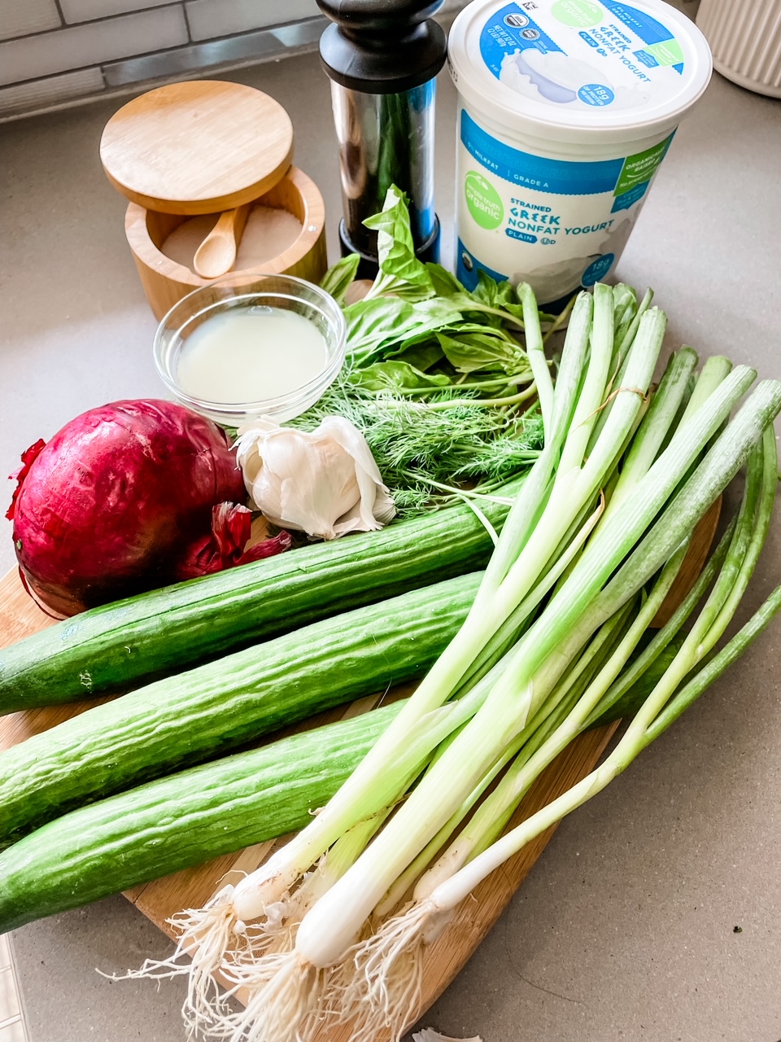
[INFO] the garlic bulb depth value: 0.449 m.
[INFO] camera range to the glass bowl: 0.511 m.
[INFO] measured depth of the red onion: 0.426 m.
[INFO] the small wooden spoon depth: 0.524 m.
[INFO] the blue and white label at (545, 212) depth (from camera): 0.484 m.
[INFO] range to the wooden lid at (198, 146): 0.535 m.
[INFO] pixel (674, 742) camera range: 0.453 m.
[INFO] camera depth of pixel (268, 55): 0.675 m.
